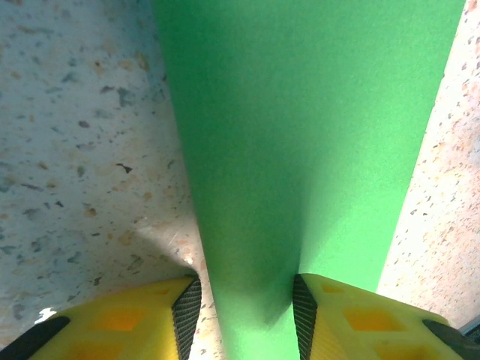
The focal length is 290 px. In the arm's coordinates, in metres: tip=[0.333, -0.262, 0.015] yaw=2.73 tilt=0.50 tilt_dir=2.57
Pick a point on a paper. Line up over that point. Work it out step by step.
Paper: pixel (300, 135)
Spot straight below the gripper: (238, 278)
Offset right in the image ≈ 0.020 m
Offset up in the image ≈ 0.046 m
Image right, in the arm's axes = (cos(yaw), sin(yaw)) = (cos(2.73), sin(2.73)) = (-0.916, 0.400)
Image up, in the arm's axes = (-sin(yaw), cos(yaw)) = (-0.400, -0.916)
Move = offset right × image right + offset up × image up = 0.020 × (-0.916, 0.400) + 0.046 × (-0.400, -0.916) = (-0.037, -0.034) m
Target = tip + move = (0.333, -0.262) + (-0.037, -0.034) = (0.296, -0.296) m
Length of the move = √((-0.037)² + (-0.034)²) = 0.050 m
Already lined up (within 0.02 m)? 0.050 ≥ 0.02, so no
